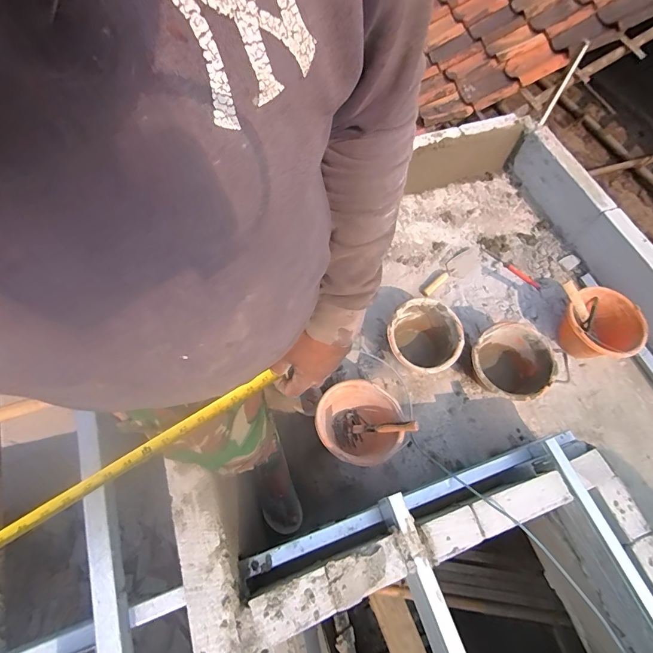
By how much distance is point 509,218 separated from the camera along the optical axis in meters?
1.739

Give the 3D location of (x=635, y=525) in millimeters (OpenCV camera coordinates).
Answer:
(775, 498, 963)

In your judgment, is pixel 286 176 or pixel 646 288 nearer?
pixel 286 176

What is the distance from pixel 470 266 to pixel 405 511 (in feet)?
3.619

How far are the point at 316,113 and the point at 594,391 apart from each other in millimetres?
1599

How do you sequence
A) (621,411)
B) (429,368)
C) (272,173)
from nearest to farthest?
(272,173) < (429,368) < (621,411)

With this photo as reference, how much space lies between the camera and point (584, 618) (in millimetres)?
1197

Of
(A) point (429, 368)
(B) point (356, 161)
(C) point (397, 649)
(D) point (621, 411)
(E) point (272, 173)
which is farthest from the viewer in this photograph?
(C) point (397, 649)

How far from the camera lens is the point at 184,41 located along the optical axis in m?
0.132

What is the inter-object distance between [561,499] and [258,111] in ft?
3.733

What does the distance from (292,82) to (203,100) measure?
4.1 centimetres

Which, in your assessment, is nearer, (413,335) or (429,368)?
(429,368)

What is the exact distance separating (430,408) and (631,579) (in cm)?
64.8

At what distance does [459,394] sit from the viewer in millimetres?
1372

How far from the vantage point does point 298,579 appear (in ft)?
2.304

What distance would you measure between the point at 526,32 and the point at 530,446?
2.340 metres

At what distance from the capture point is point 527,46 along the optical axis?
216.1 centimetres

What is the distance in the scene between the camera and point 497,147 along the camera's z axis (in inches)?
69.91

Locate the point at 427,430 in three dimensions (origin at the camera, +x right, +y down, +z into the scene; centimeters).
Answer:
(34.4, 35.6, 131.3)

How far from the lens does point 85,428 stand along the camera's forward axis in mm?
729

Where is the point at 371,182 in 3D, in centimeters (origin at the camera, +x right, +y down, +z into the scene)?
(4.3, -13.9, 37.1)

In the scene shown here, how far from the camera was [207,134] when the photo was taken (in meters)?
0.156

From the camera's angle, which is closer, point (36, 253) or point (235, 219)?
point (36, 253)
